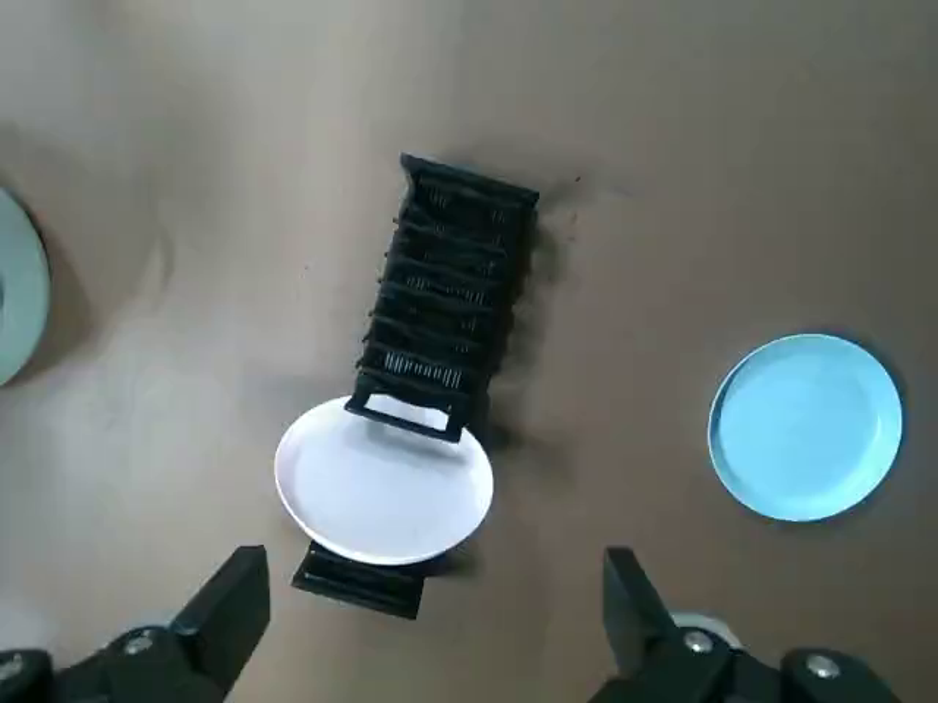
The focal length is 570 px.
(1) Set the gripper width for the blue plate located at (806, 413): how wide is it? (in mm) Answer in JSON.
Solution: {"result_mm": 184}
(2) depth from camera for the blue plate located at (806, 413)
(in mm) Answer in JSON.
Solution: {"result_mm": 554}
